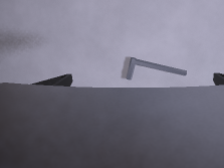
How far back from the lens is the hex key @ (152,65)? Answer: 276 mm
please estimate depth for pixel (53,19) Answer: 279 mm
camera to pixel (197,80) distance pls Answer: 282 mm
